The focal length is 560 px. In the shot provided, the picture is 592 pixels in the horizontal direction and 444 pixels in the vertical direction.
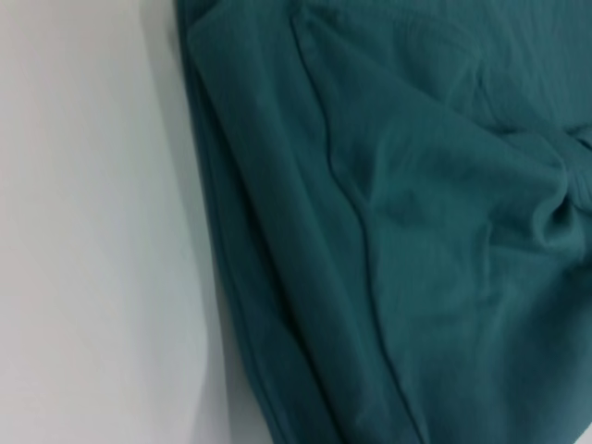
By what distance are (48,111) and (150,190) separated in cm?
3.9

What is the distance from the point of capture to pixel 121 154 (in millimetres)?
183

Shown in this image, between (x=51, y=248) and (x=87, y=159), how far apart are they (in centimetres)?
3.0

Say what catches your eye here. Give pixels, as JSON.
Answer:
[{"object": "shirt", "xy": [416, 231]}]

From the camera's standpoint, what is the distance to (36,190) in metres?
0.163

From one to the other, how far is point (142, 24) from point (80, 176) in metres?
0.058

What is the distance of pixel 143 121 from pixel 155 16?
0.125 ft

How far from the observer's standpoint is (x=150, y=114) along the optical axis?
0.192 metres

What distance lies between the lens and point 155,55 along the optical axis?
0.644ft

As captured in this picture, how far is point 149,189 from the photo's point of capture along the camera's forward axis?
18.8 centimetres

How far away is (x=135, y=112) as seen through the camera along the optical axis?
18.8cm

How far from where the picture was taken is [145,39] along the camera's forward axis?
0.192m

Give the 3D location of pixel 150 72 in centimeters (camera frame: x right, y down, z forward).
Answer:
(-4.8, -5.2, 19.4)

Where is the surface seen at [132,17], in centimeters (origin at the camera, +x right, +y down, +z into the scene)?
(-5.2, -7.0, 19.0)

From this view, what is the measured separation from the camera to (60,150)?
170mm
